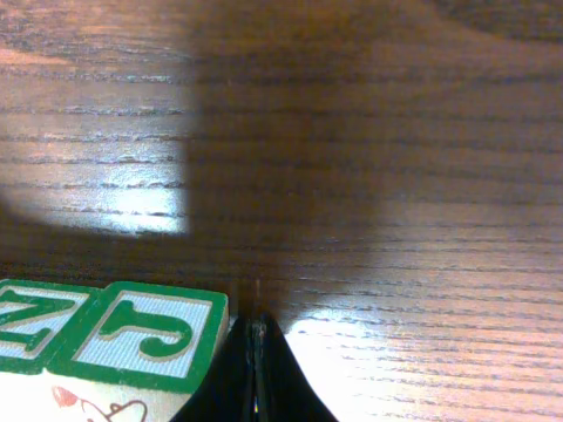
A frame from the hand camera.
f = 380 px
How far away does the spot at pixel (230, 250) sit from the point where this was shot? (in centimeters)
~8.8 cm
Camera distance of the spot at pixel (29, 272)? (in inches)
~3.6 in
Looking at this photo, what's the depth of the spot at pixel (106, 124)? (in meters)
~0.077 m
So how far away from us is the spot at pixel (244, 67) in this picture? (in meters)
~0.073 m
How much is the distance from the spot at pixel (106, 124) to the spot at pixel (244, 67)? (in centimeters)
~3.2 cm
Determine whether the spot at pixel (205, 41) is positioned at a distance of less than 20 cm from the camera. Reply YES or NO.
YES
